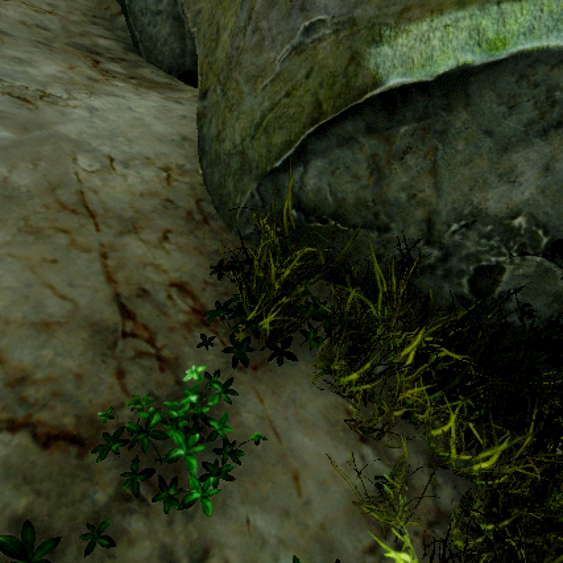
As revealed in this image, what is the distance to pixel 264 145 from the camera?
2.28 metres

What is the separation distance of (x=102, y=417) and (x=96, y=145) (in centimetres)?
177

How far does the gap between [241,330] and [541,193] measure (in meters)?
1.48

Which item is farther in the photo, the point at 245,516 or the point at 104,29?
the point at 104,29

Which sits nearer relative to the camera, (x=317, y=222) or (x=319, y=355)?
(x=319, y=355)

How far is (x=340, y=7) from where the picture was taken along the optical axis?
6.73 ft

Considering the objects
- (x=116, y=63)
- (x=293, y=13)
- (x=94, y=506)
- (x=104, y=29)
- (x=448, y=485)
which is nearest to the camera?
(x=94, y=506)

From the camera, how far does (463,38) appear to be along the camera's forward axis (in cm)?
173

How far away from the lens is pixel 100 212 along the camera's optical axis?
7.30 ft

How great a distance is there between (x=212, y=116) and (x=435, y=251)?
1.60 meters

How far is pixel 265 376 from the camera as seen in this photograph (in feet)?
6.08

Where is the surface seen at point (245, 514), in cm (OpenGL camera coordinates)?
(-12, -78, -145)

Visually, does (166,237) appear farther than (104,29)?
No

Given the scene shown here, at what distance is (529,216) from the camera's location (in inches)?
75.9

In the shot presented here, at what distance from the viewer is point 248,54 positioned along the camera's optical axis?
7.80ft

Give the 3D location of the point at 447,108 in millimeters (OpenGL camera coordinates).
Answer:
(769, 798, -1892)

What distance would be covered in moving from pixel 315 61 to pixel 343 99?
1.05ft

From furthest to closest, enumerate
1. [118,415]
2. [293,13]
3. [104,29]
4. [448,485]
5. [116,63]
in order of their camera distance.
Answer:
[104,29] → [116,63] → [293,13] → [448,485] → [118,415]

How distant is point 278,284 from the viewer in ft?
6.22

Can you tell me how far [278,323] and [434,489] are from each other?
963mm

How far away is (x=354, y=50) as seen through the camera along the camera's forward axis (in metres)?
2.00

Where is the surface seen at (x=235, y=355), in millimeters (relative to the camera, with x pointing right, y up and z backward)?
(-191, -309, -1802)

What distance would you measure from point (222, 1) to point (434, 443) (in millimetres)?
2876
